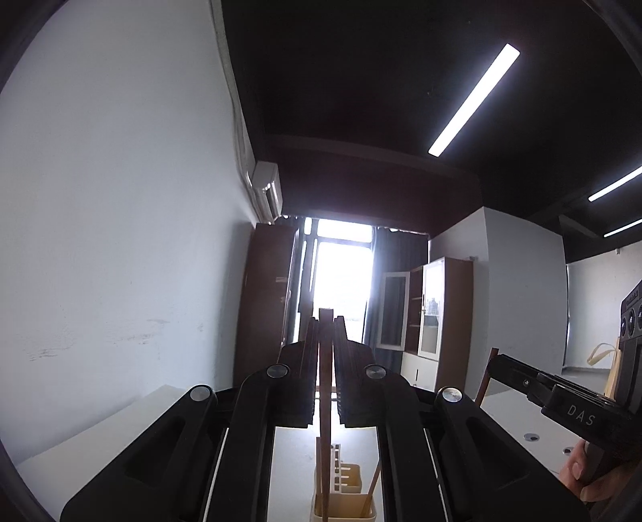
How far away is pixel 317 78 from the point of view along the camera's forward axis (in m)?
1.599

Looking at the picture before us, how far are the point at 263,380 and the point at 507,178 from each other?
3344 mm

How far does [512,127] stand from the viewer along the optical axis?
1.549 metres

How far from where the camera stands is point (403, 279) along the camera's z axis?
314.0 cm

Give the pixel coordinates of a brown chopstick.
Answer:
[324, 402]

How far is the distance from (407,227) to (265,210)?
79.71 inches

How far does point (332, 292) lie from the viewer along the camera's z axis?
3.371 metres

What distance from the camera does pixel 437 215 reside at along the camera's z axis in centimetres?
316.0

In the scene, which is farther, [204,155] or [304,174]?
[304,174]

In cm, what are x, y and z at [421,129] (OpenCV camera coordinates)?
(93.0, -131.7, 198.1)

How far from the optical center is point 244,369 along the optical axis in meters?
2.127

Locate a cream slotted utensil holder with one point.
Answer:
(347, 496)

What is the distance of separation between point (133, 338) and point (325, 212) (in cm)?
284.3

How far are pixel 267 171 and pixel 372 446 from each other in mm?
2158

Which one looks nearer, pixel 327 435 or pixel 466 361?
pixel 327 435

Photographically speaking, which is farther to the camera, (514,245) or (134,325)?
(514,245)

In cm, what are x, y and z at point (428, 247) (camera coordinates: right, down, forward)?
(149.8, -27.8, 336.8)

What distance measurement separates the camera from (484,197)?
2.344m

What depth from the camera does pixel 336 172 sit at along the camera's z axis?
2.726 m
